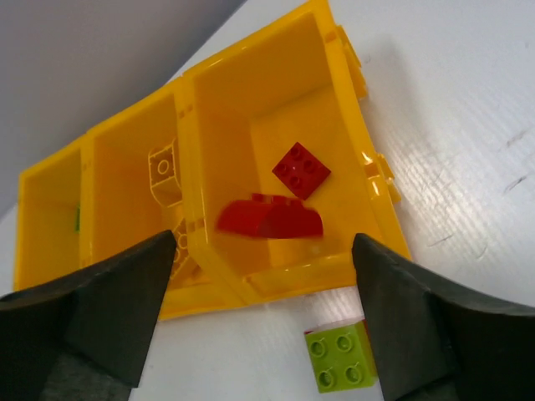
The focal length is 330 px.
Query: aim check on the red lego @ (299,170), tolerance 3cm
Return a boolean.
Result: False
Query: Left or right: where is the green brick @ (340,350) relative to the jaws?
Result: Right, I think.
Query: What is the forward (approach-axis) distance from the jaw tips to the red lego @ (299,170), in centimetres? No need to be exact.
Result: About 10cm, forward only.
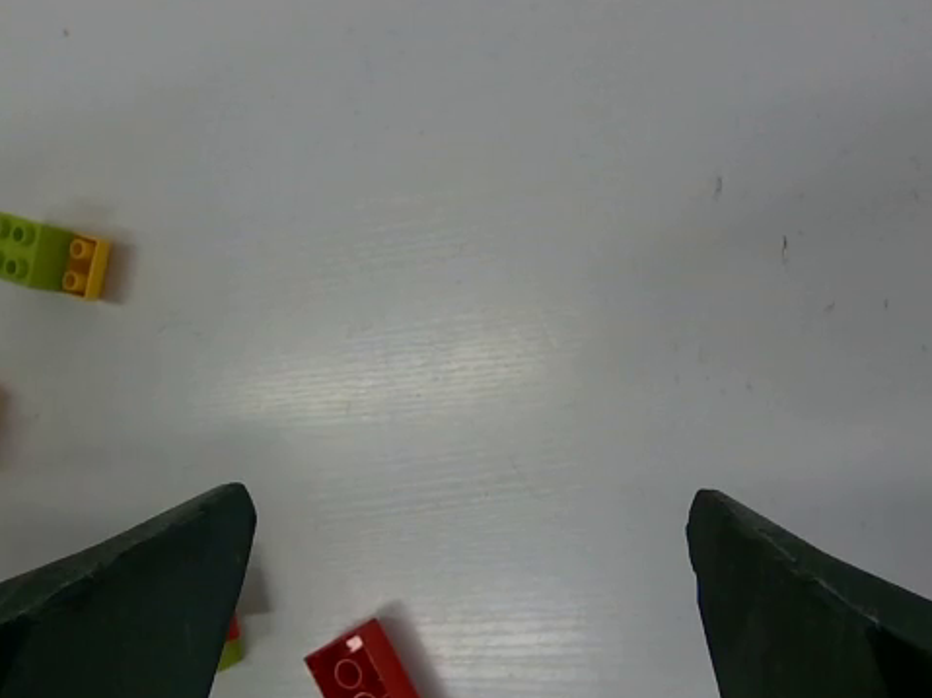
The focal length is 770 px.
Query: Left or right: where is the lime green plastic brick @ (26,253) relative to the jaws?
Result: Left, I think.
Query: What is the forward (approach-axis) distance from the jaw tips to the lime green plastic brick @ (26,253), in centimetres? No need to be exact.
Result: About 21cm, forward only.
